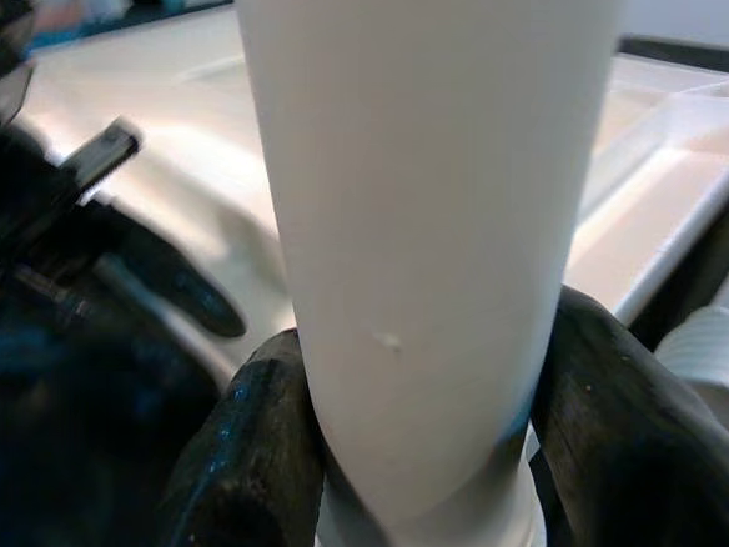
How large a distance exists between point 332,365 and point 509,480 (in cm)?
3.5

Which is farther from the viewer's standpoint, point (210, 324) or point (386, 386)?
point (210, 324)

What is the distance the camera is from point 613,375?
2.38 inches

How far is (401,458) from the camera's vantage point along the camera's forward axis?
66mm

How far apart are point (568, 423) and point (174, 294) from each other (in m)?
0.151

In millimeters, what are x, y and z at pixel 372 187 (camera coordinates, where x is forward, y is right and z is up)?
(52, 1, 9)

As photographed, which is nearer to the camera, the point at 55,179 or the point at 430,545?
the point at 430,545

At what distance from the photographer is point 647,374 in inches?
2.36

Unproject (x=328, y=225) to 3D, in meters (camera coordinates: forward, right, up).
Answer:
(0.055, -0.004, 0.005)

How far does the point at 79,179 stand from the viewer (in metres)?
0.176

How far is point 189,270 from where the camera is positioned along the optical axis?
0.183m

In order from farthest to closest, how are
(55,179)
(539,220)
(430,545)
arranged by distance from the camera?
(55,179) → (430,545) → (539,220)

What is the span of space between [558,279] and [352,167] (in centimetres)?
2.9

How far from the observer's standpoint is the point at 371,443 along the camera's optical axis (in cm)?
6.6

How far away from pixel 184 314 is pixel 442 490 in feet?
0.446

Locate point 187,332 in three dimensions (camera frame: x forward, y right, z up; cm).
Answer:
(18.2, -6.3, -2.1)

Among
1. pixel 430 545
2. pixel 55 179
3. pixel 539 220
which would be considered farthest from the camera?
pixel 55 179

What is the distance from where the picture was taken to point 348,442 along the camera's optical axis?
68mm

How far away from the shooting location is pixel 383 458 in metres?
0.067

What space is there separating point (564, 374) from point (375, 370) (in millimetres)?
24

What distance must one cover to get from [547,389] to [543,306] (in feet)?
0.042

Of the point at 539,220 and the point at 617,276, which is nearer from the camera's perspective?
the point at 539,220

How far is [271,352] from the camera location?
7.1cm
